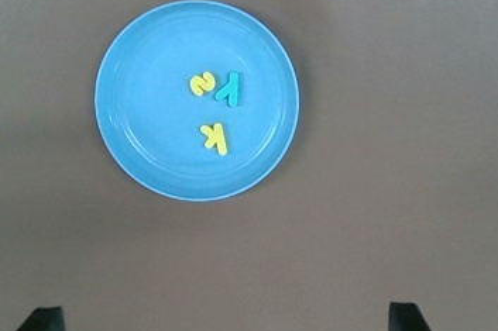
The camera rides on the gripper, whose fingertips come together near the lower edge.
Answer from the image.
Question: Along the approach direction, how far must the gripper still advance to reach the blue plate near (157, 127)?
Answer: Approx. 39.1 centimeters.

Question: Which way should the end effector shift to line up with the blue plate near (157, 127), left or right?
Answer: The answer is left.

